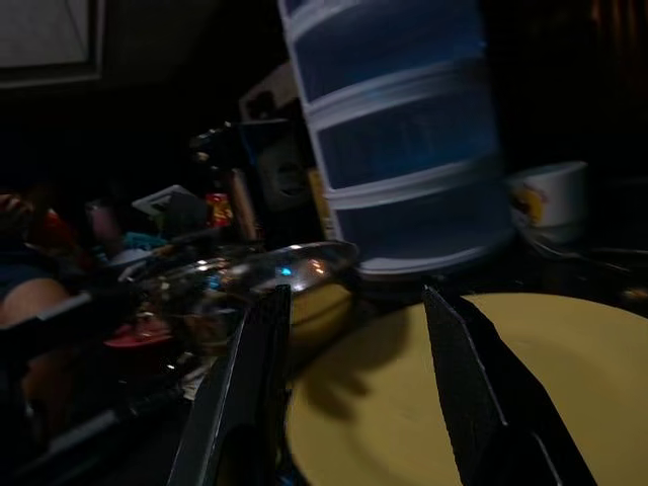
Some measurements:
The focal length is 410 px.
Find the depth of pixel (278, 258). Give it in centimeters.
41.6 cm
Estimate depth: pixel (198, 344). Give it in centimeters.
31.0 cm
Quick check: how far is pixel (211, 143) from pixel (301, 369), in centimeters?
50.8 cm
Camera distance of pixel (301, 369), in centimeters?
30.0 cm
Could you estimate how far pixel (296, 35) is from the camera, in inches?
18.7 in
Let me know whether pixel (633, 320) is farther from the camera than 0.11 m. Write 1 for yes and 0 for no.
1
